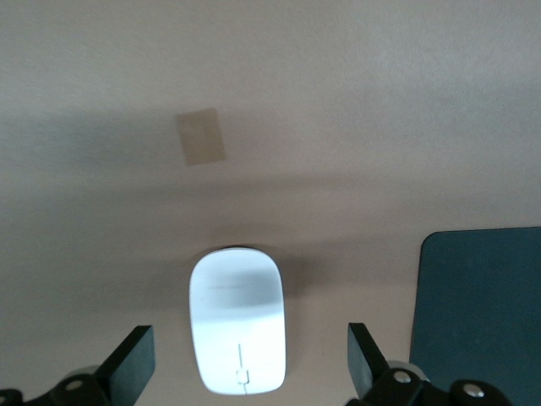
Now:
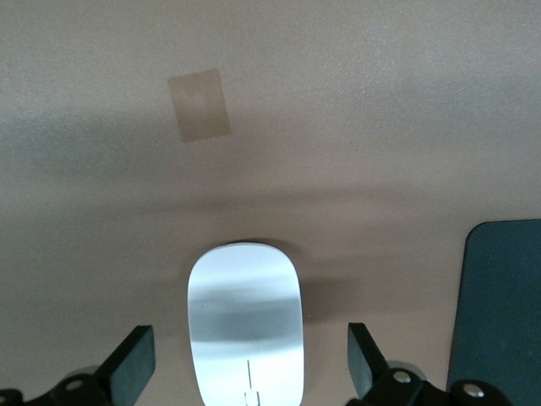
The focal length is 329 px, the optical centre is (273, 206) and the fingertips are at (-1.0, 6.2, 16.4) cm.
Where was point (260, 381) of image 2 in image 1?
[250, 361]
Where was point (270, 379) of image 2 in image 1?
[258, 359]
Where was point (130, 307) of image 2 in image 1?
[134, 292]
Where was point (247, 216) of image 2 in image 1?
[239, 225]
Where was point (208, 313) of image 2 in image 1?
[207, 305]
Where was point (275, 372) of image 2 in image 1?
[262, 354]
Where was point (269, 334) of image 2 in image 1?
[257, 325]
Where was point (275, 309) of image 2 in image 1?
[262, 303]
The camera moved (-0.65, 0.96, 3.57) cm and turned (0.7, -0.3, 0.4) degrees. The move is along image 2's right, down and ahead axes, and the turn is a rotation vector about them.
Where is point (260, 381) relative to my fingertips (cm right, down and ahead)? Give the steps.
Match in image 1: (250, 361)
Lens distortion: small
Corrected for the turn = (250, 361) rotated by (-0.7, 0.3, -0.4) degrees = (253, 366)
Shift in y = 366 - 381 = -15 px
Pixels from centre = 366 - 206 = 160 px
Depth = (focal length * move down - pixels from centre * move ahead) / shift = (329 * 0.96 - 160 * 3.57) / (-15) = (315.84 - 571.2) / (-15) = -255.36 / (-15) = 17.0 cm
Right of the camera = (x - centre x) * depth / focal length = (260 - 273) * 17.0 / 329 = -0.7 cm
Down from the camera = (y - centre y) * depth / focal length = (381 - 206) * 17.0 / 329 = 9.0 cm
From the fingertips = (right, down, depth) - fingertips = (-0.7, 9.0, 17.0) - (-1.0, 6.2, 16.4) = (0.3, 2.8, 0.6) cm
If I closed now, would that point be between the fingertips? no
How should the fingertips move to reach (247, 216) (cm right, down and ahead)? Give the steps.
Match in image 1: (239, 225)
Lens distortion: small
Corrected for the turn = (239, 225) rotated by (-0.7, 0.3, -0.4) degrees = (241, 229)
Shift in y = 229 - 216 = 13 px
Pixels from centre = 229 - 206 = 23 px
Depth = (focal length * move down - pixels from centre * move ahead) / shift = (329 * 0.96 - 23 * 3.57) / 13 = (315.84 - 82.11) / 13 = 233.73 / 13 = 18.0 cm
Right of the camera = (x - centre x) * depth / focal length = (247 - 273) * 18.0 / 329 = -1.4 cm
Down from the camera = (y - centre y) * depth / focal length = (216 - 206) * 18.0 / 329 = 0.5 cm
From the fingertips = (right, down, depth) - fingertips = (-1.4, 0.5, 18.0) - (-1.0, 6.2, 16.4) = (-0.4, -5.7, 1.6) cm
If I closed now, would that point be between the fingertips? no
